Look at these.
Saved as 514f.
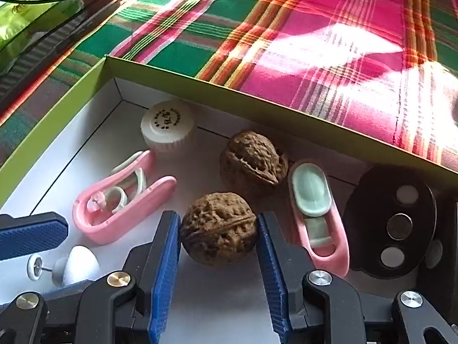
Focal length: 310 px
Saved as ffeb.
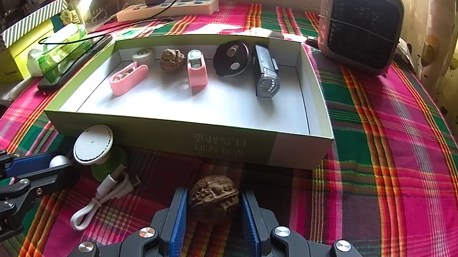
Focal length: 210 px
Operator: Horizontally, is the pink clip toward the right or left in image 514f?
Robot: Left
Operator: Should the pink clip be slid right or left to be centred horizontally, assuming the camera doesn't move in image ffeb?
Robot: Right
